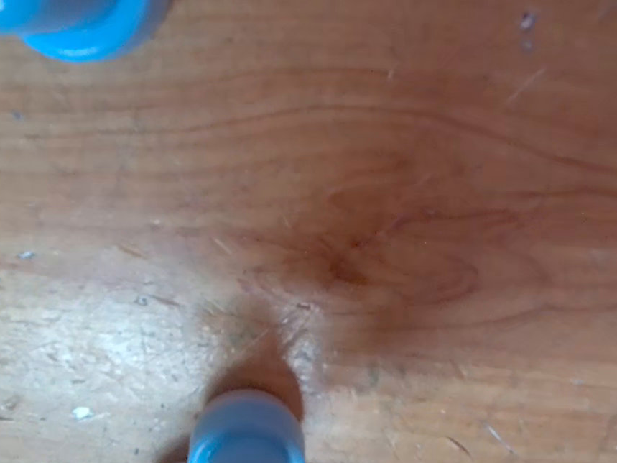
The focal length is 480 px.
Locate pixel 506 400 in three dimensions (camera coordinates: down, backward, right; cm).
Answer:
(3.7, -11.5, 4.5)

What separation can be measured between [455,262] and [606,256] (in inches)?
1.17

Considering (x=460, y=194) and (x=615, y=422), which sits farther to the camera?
(x=615, y=422)

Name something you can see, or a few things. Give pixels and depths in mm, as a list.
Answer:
- pale blue stamp [244,437]: 99 mm

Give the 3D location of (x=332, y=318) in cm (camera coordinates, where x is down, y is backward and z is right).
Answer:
(1.8, -10.5, 0.4)

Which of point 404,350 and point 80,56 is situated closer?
point 80,56

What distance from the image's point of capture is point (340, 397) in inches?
4.44

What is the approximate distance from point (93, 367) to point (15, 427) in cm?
2.9

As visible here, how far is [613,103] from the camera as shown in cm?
9.3

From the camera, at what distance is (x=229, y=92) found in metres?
0.088

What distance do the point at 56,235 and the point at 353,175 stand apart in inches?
2.42

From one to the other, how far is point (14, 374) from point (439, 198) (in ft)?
0.336

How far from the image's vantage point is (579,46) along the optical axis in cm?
9.0

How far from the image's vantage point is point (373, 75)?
0.089m

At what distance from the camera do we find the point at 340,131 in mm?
92

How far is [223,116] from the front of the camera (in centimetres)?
9.0

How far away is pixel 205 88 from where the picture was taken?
0.088 m

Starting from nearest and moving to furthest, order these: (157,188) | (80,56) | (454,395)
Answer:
(80,56) → (157,188) → (454,395)
